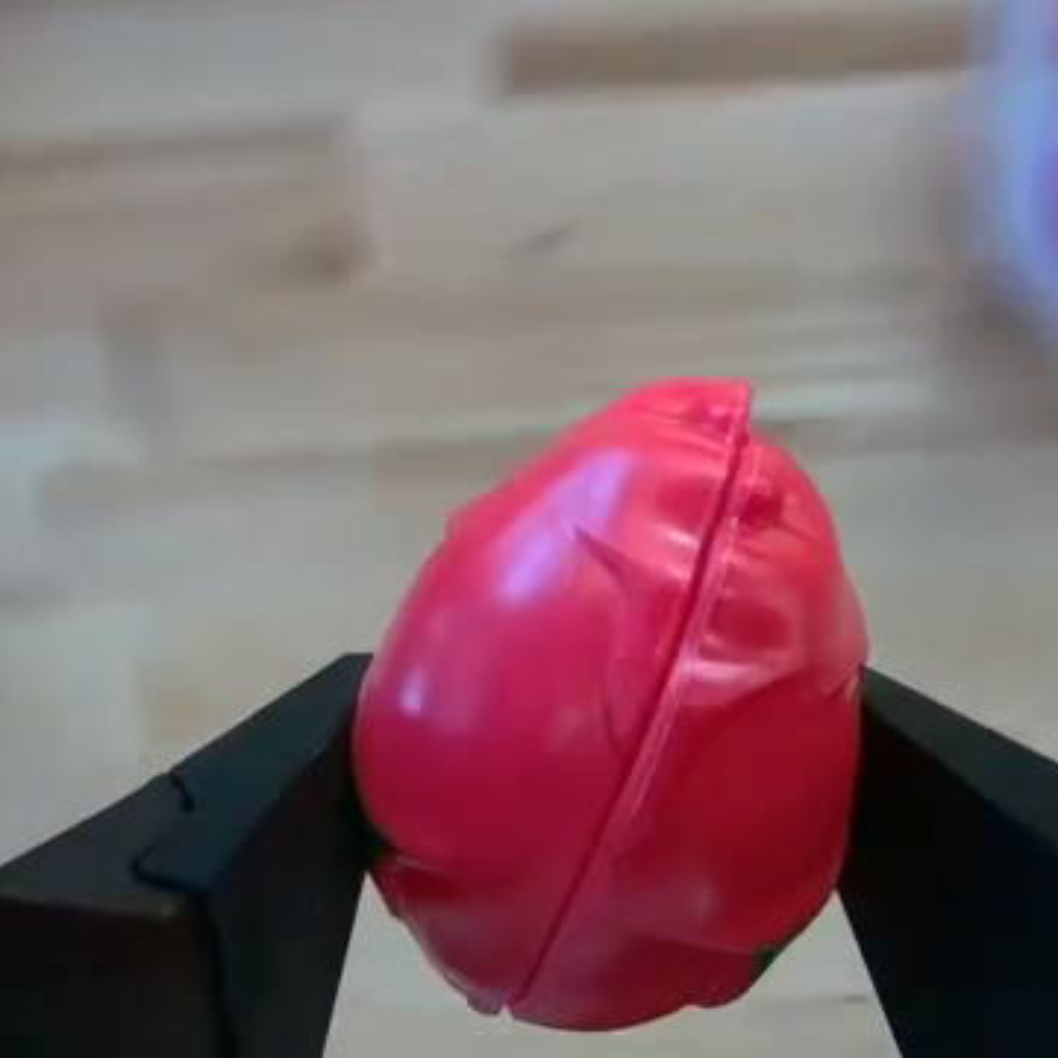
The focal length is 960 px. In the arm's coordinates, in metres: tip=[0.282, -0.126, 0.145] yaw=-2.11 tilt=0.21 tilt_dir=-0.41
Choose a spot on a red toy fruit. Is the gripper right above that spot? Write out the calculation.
Red toy fruit: at (609, 706)
Where the gripper would land: (609, 703)
Offset right in the picture ≈ -0.002 m
Offset up in the picture ≈ 0.009 m
Picture right, in the arm's axes = (cos(yaw), sin(yaw)) = (cos(-2.11), sin(-2.11)) = (-0.513, -0.858)
Picture up, in the arm's axes = (-sin(yaw), cos(yaw)) = (0.858, -0.513)
Move = offset right × picture right + offset up × picture up = -0.002 × (-0.513, -0.858) + 0.009 × (0.858, -0.513) = (0.009, -0.003) m
New position = tip + move = (0.282, -0.126) + (0.009, -0.003) = (0.291, -0.129) m
Length of the move = √(0.009² + (-0.003)²) = 0.009 m
Lined up (within 0.02 m)? 0.009 < 0.02, so yes
